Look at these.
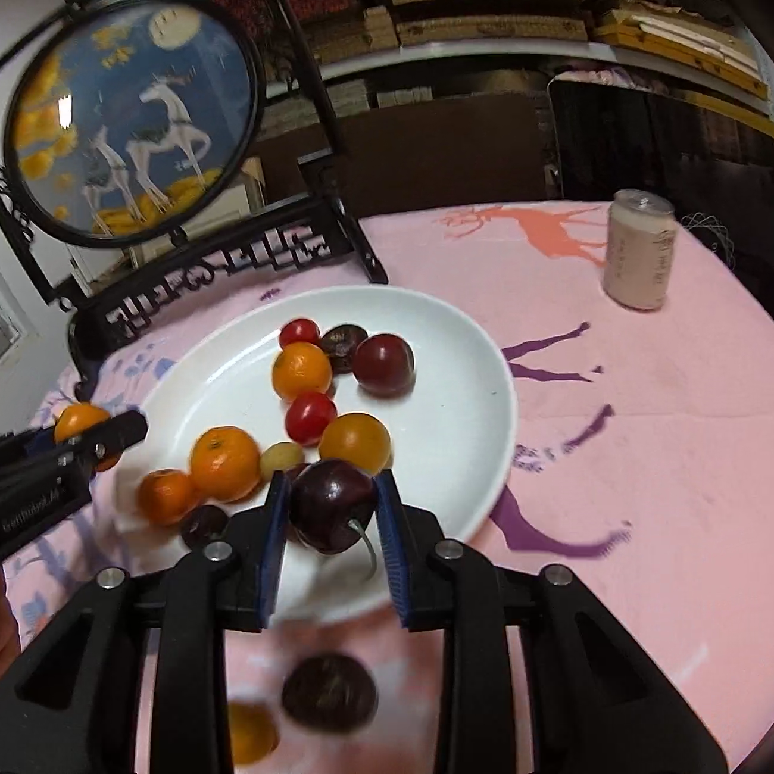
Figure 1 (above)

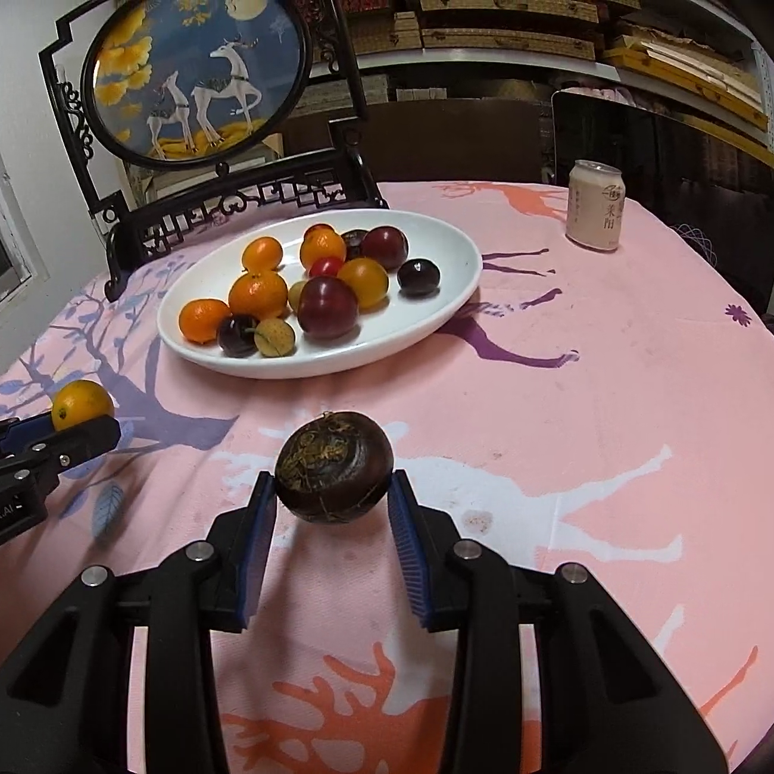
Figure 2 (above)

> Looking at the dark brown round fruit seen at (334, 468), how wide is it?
Approximately 0.040 m
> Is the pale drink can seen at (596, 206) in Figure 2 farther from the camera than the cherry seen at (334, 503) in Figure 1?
Yep
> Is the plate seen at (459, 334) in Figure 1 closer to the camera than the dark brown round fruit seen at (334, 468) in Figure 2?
Nope
